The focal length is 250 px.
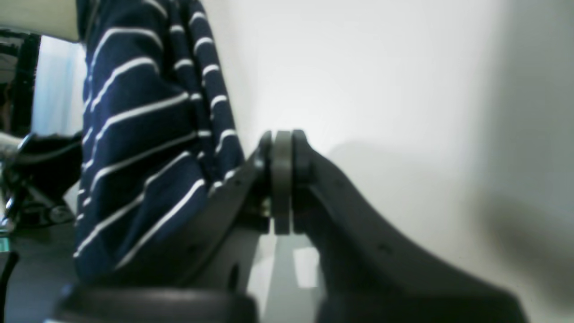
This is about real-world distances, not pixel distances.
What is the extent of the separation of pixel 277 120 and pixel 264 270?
9.5 cm

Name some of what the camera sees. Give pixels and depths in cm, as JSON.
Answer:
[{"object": "T-shirt", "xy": [135, 135], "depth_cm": 15.9}]

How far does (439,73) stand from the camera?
9.9cm

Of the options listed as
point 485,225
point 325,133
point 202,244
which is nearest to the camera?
point 202,244

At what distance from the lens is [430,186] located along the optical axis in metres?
0.10

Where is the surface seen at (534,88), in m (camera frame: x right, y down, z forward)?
(0.083, -0.025, 0.081)

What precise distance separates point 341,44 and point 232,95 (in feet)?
0.29

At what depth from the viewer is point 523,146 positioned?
0.270 feet

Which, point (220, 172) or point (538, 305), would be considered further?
point (220, 172)

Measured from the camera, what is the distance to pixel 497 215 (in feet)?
0.28

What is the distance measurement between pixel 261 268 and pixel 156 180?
9.1cm

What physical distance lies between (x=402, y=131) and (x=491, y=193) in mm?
39

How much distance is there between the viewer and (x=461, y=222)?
9.3 cm

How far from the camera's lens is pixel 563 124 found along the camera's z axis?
0.08 meters

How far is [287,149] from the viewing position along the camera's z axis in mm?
97

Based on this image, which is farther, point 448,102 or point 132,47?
point 132,47

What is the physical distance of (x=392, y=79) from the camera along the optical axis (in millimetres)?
110

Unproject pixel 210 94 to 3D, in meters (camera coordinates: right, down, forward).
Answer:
(-0.057, -0.050, 0.184)
